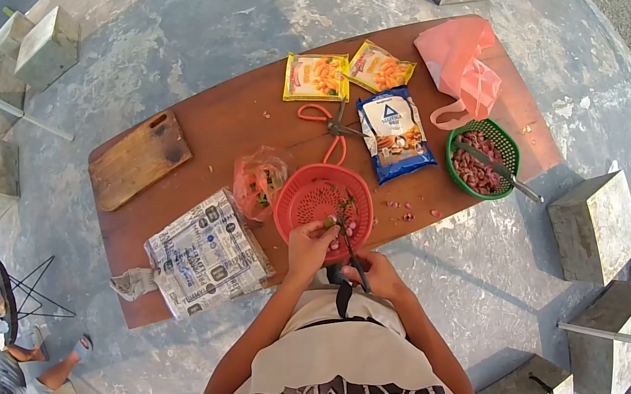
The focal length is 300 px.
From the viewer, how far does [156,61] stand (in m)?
1.69

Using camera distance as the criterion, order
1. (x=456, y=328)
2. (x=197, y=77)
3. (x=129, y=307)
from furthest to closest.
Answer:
1. (x=197, y=77)
2. (x=456, y=328)
3. (x=129, y=307)

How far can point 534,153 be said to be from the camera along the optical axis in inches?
30.52

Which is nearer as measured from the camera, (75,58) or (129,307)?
(129,307)

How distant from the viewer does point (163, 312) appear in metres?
0.74

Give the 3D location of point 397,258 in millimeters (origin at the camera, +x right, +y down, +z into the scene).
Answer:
(412, 307, 1465)

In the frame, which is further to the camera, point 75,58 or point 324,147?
point 75,58

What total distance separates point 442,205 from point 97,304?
199.6 centimetres

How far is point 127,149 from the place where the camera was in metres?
0.80

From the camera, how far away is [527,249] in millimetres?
1457

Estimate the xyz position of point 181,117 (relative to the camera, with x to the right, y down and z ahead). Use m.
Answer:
(-0.403, -0.244, 0.833)

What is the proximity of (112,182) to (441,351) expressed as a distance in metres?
0.96

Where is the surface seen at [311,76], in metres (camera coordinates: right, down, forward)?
(-0.010, -0.342, 0.814)

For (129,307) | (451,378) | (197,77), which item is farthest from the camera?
(197,77)

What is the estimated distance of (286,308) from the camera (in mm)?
491

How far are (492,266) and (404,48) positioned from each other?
126.9cm

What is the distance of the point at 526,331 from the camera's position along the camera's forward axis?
1405 mm

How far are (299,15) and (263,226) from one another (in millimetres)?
1546

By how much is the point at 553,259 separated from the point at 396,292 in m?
1.63

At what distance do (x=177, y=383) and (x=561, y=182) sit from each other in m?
2.74

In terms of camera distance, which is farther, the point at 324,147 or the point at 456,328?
the point at 456,328

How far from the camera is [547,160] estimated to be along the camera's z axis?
2.517 ft

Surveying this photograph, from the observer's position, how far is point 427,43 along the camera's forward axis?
788 mm
